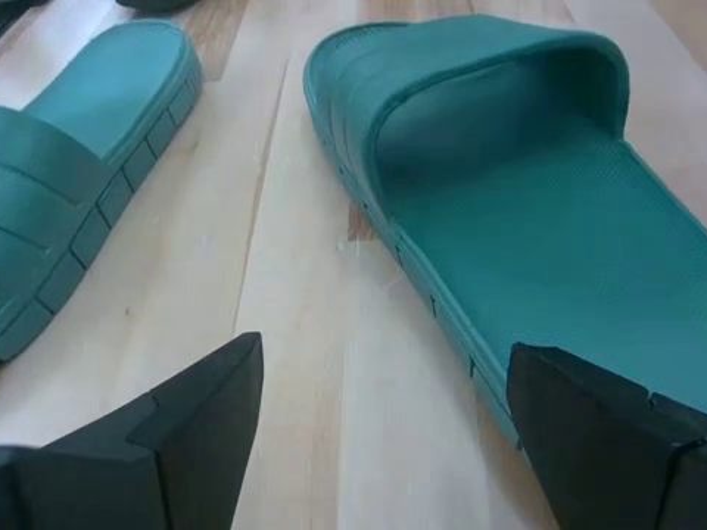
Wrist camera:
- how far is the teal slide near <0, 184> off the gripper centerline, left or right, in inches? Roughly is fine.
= 6 to the left
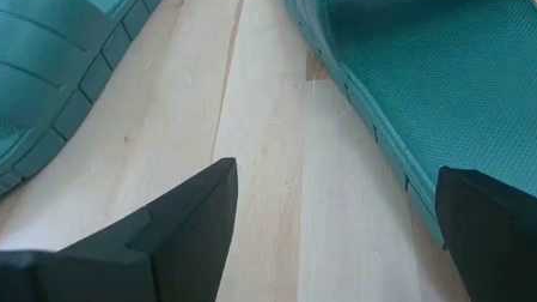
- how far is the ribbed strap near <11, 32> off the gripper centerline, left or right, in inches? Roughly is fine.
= 6 to the left
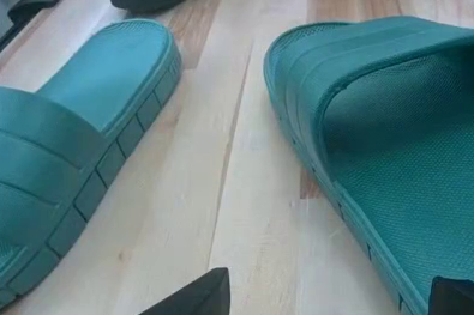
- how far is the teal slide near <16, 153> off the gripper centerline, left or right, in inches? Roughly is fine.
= 6 to the left
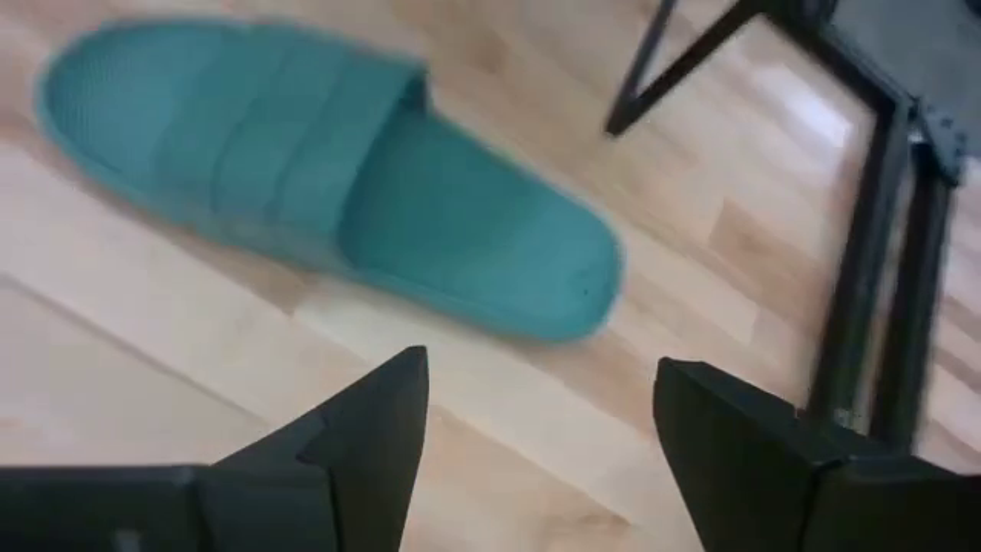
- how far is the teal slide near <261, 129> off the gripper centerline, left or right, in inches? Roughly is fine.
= 4 to the left
